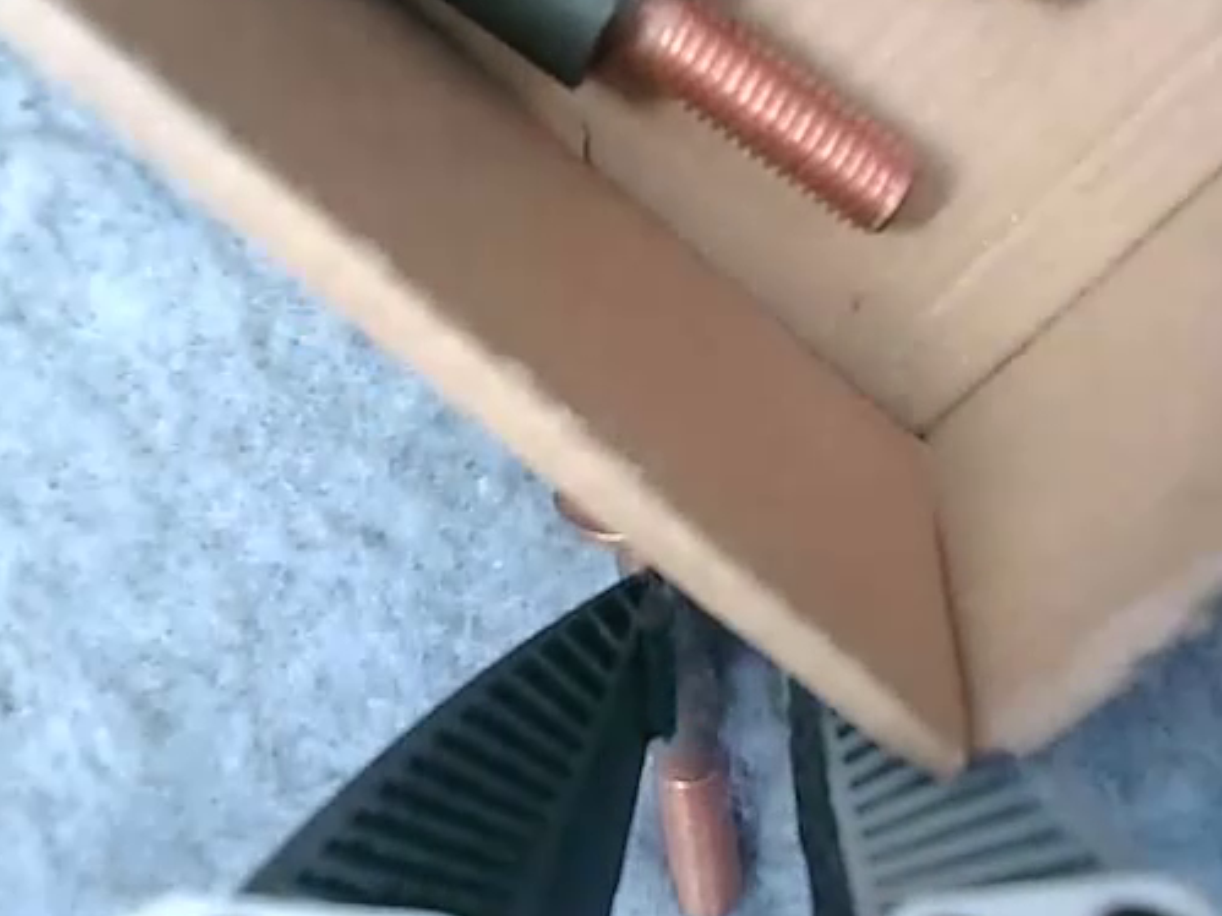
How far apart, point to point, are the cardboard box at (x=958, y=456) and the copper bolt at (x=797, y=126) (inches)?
approximately 1.5 in
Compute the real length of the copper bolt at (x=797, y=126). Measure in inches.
approximately 1.2 in
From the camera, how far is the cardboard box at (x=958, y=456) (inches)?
approximately 4.5 in
